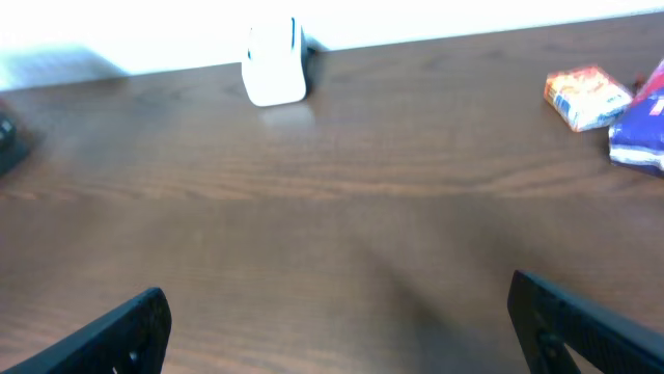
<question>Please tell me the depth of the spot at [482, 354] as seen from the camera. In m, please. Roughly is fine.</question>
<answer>0.23 m.</answer>
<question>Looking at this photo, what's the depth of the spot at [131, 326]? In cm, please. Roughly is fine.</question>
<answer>8 cm.</answer>
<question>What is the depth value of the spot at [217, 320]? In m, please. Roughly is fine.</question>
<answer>0.29 m.</answer>
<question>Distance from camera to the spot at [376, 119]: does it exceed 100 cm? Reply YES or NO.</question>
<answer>NO.</answer>
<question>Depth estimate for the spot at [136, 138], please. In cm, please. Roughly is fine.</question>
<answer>53 cm.</answer>
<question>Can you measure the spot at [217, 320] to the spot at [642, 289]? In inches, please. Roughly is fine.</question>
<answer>13 in.</answer>
